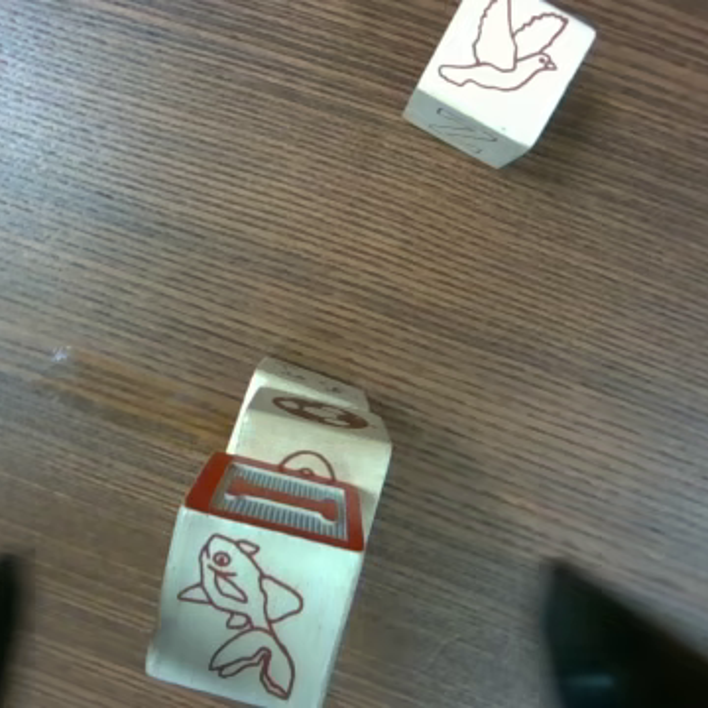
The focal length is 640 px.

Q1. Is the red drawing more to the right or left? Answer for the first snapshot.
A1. left

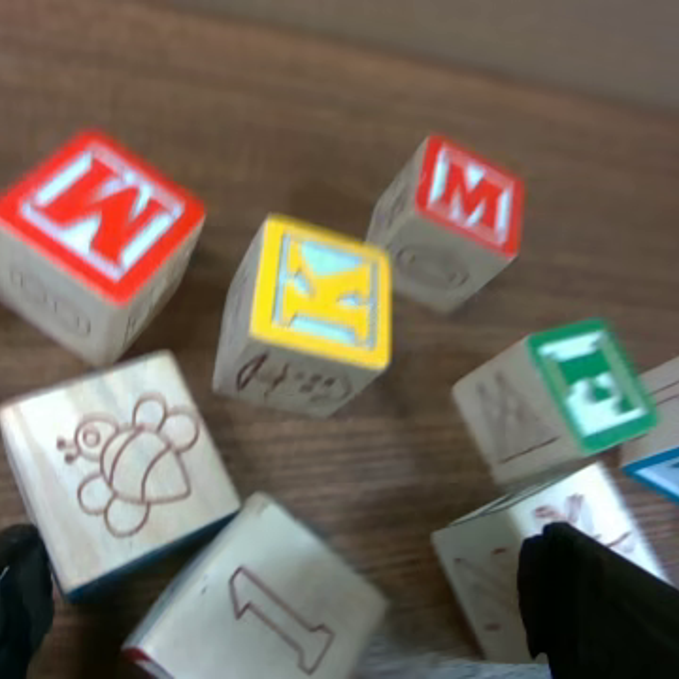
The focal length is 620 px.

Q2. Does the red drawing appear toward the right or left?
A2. left

